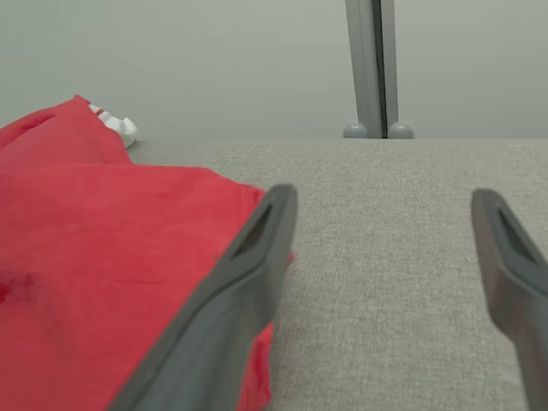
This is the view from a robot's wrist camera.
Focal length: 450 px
Q: Given the point at (x=369, y=407) and the point at (x=109, y=167), return the one farther from the camera. Reply in plain English.
A: The point at (x=109, y=167), it's more distant.
Q: Which one is deeper in the image, the point at (x=109, y=375) or the point at (x=348, y=190)? Reply in plain English.
A: My answer is the point at (x=348, y=190).
Q: Compare the depth of the point at (x=128, y=20) and the point at (x=64, y=295); which is closer to the camera? Reply in plain English.
A: The point at (x=64, y=295) is in front.
Q: Need depth of the point at (x=49, y=403) from the camera. No need to be exact. Reply in plain English.
A: I'd estimate 196 mm.
Q: What's the length of the vector from the point at (x=128, y=20) to the point at (x=369, y=407)? No need to be exact. Reply in plain English.
A: About 685 mm, straight-line.
